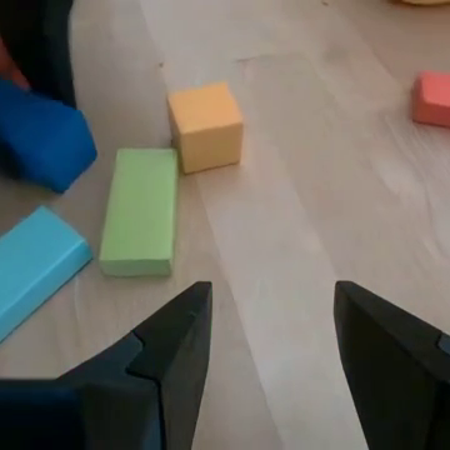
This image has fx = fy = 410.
Ignoring the half of the frame that the green block at (136, 254) is missing from, which half remains to look at, left or right? -> left
Which way should the green block at (136, 254) slide to get farther from the centre of the photo, left or right? -> left
